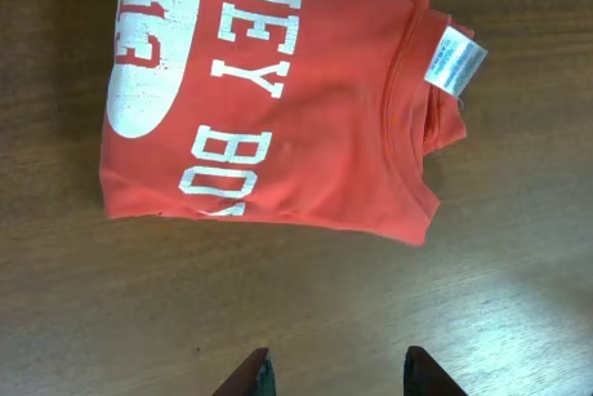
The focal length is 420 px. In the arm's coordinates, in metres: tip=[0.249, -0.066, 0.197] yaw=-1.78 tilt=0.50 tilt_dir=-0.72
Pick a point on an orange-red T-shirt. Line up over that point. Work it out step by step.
Orange-red T-shirt: pixel (280, 116)
Where the gripper would land: (265, 259)
Gap right in the image ≈ 0.003 m
Gap up in the image ≈ 0.091 m
Image right, in the arm's axes = (cos(yaw), sin(yaw)) = (cos(-1.78), sin(-1.78)) = (-0.208, -0.978)
Image up, in the arm's axes = (-sin(yaw), cos(yaw)) = (0.978, -0.208)
Move = gap right · image right + gap up · image up = 0.003 · (-0.208, -0.978) + 0.091 · (0.978, -0.208) = (0.088, -0.022) m
New position = tip + move = (0.249, -0.066) + (0.088, -0.022) = (0.337, -0.088) m
Distance to move = √(0.088² + (-0.022)²) = 0.091 m
Lined up before moving (within 0.02 m)? 0.091 ≥ 0.02, so no
